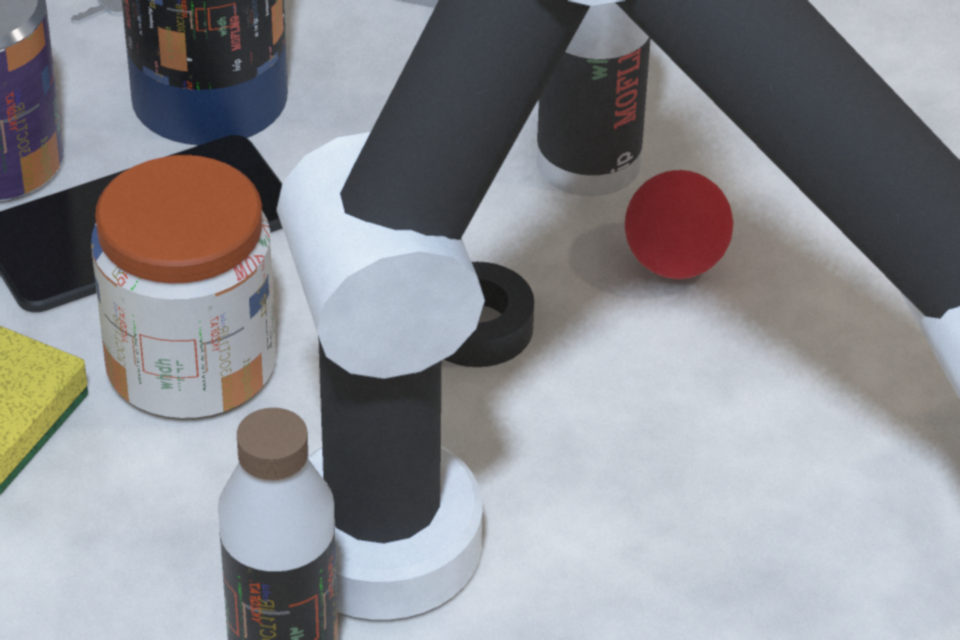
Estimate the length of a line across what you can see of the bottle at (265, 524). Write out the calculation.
Actual size ≈ 4.9 cm
Opposite edges: (219, 526), (333, 522)
Size in the image = √((333 − 219)² + (526 − 522)²) = 114 px
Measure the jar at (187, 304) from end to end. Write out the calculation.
Actual size ≈ 12.9 cm
Opposite edges: (171, 156), (200, 416)
Size in the image = √((200 − 171)² + (416 − 156)²) = 262 px
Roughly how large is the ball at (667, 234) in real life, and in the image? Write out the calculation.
Actual size ≈ 5.6 cm
Opposite edges: (640, 262), (717, 185)
Size in the image = √((717 − 640)² + (262 − 185)²) = 109 px
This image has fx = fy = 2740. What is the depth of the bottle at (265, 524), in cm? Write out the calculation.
Distance = focal length × actual size ÷ size in the image = 2740 × 4.9 ÷ 114 = 117.8 cm
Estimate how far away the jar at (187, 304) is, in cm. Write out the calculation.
Distance = focal length × actual size ÷ size in the image = 2740 × 12.9 ÷ 262 = 134.9 cm
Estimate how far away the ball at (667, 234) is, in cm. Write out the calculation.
Distance = focal length × actual size ÷ size in the image = 2740 × 5.6 ÷ 109 = 140.8 cm
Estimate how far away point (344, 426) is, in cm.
121.5
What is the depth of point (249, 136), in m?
1.518
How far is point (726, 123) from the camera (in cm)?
153.4
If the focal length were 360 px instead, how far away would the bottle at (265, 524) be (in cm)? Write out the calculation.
Distance = focal length × actual size ÷ size in the image = 360 × 4.9 ÷ 114 = 15.5 cm
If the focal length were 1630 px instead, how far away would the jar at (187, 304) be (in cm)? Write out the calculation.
Distance = focal length × actual size ÷ size in the image = 1630 × 12.9 ÷ 262 = 80.3 cm
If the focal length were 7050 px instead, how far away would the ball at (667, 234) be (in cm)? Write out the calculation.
Distance = focal length × actual size ÷ size in the image = 7050 × 5.6 ÷ 109 = 362.2 cm
